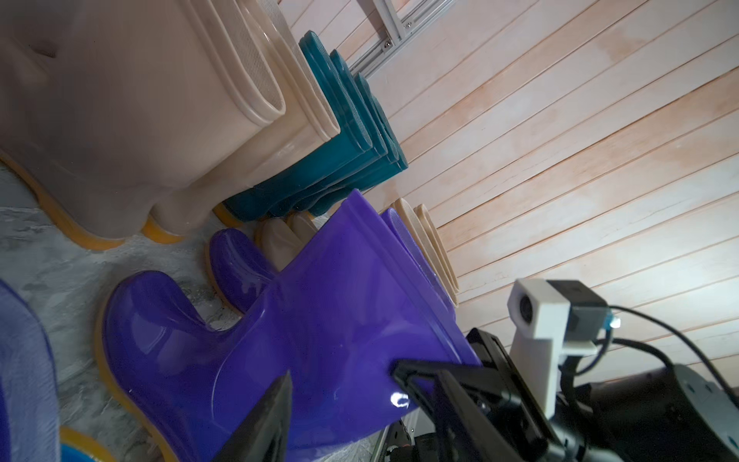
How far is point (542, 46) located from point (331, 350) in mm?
724

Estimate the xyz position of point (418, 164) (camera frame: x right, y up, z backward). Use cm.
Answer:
(15.0, 18.0, -69.6)

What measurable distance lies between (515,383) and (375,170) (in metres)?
0.364

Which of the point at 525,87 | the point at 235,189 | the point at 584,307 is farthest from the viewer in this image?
the point at 525,87

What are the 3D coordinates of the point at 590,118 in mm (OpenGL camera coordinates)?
(493, 238, -559)

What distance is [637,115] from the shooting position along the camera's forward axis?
531mm

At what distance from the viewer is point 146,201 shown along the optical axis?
24.7 cm

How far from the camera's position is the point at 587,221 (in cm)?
59.3

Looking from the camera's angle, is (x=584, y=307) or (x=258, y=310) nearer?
(x=584, y=307)

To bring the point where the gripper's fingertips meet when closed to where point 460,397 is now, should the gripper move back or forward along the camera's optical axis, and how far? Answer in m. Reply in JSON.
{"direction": "back", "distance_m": 0.019}

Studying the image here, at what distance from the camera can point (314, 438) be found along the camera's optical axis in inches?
8.24

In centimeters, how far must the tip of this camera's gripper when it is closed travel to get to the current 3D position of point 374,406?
13.2

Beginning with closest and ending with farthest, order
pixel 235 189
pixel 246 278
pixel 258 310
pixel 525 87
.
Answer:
pixel 258 310 → pixel 235 189 → pixel 246 278 → pixel 525 87

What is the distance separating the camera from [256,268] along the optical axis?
1.233 feet

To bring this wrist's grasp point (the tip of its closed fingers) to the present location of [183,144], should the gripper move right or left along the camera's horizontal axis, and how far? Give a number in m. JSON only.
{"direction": "left", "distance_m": 0.135}

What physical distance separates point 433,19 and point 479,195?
406mm

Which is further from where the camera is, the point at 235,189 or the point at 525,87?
the point at 525,87

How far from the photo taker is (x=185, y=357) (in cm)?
24.5

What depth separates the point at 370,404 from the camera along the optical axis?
203 mm

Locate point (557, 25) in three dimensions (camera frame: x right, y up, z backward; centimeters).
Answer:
(41.2, 41.8, -54.7)

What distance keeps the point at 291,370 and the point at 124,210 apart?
0.720 ft

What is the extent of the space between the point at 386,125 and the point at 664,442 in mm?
505

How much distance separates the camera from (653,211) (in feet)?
1.808

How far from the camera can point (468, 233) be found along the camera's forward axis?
687mm

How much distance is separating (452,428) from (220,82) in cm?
21.0

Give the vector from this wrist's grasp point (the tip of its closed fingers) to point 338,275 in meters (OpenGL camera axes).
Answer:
(-0.018, 0.023, -0.098)

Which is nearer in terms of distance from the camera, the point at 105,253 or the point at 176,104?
the point at 176,104
